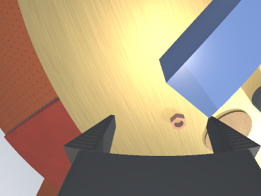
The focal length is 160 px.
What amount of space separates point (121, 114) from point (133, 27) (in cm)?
11.3

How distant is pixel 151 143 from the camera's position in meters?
0.237

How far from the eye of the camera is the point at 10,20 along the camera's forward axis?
850 millimetres

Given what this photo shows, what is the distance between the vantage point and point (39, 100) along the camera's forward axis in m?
1.127

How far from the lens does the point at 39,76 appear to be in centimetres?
103.0

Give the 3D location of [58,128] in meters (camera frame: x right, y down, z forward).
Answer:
(-0.120, 0.052, 0.244)

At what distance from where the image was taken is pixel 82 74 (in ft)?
0.635

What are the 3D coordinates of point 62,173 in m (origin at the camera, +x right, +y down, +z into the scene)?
(-0.154, 0.171, 0.310)

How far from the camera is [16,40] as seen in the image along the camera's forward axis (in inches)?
36.12

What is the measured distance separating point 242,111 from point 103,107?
0.205 metres

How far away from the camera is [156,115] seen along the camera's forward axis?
0.211 meters

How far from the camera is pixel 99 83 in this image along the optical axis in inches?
7.76

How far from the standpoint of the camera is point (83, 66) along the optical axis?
188 millimetres

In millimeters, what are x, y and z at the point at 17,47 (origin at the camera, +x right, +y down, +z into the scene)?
(-857, -341, 940)
